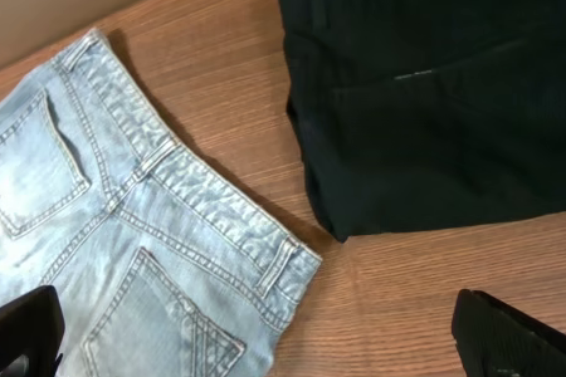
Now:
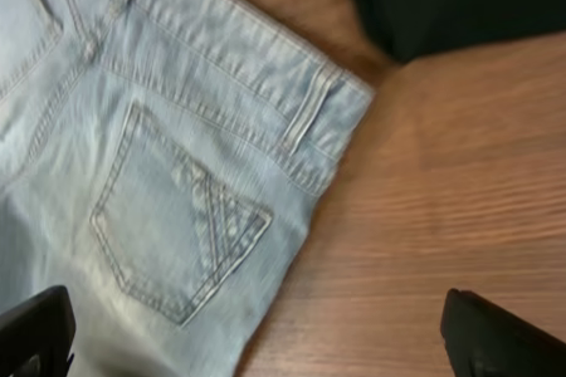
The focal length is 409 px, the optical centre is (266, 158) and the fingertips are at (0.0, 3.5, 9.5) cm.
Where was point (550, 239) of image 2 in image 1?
[450, 373]
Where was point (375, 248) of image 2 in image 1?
out of view
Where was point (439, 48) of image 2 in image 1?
[361, 235]
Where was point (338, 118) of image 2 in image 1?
[298, 274]
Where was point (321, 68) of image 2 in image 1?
[287, 237]
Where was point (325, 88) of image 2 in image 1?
[289, 252]
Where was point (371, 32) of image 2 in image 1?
[319, 217]
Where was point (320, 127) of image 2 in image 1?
[285, 279]
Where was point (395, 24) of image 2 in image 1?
[332, 220]
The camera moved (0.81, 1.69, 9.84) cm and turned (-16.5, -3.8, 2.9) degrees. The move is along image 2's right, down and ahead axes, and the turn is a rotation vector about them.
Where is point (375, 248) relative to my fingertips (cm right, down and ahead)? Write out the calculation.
In image 1: out of view, so can't triangulate
Depth by eye ≈ 24.1 cm
Right of the camera = (x - centre x) * depth / focal length = (375 - 266) * 24.1 / 409 = 6.4 cm
Down from the camera = (y - centre y) * depth / focal length = (248 - 158) * 24.1 / 409 = 5.3 cm
Offset = (right, down, depth) - fingertips = (6.4, 5.3, 24.1) - (0.0, 3.5, 9.5) = (6.4, 1.8, 14.6) cm
Is that point where the fingertips would close? no
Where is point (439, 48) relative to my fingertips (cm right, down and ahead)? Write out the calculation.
In image 1: (361, 235)
Lens distortion: small
Without the rotation = (361, 235) rotated by (16.5, 3.8, -2.9) degrees = (390, 111)
Shift in y = 111 - 48 = 63 px
Pixels from centre = 111 - 158 = -47 px
Depth = (focal length * move down - pixels from centre * move ahead) / shift = (409 * 1.69 - (-47) * 9.84) / 63 = (691.21 - (-462.48)) / 63 = 1153.69 / 63 = 18.3 cm
Right of the camera = (x - centre x) * depth / focal length = (439 - 266) * 18.3 / 409 = 7.7 cm
Down from the camera = (y - centre y) * depth / focal length = (48 - 158) * 18.3 / 409 = -4.9 cm
Offset = (right, down, depth) - fingertips = (7.7, -4.9, 18.3) - (0.0, 3.5, 9.5) = (7.7, -8.4, 8.8) cm
Is that point where the fingertips would close? no
